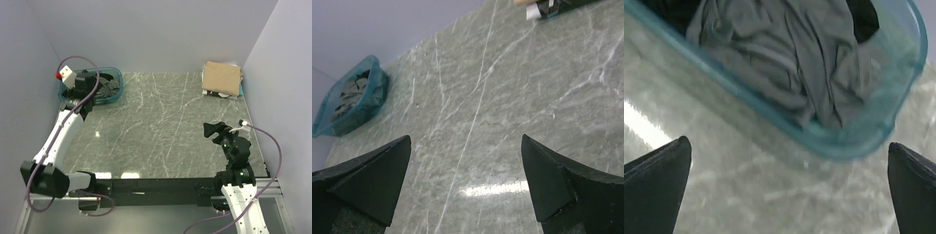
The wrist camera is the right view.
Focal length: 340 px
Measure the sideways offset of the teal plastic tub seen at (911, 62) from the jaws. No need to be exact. right: 0.14 m
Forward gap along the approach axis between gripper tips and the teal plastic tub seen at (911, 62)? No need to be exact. 0.24 m
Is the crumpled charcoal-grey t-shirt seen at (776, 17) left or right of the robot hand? left
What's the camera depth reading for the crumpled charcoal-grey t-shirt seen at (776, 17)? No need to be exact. 0.39 m
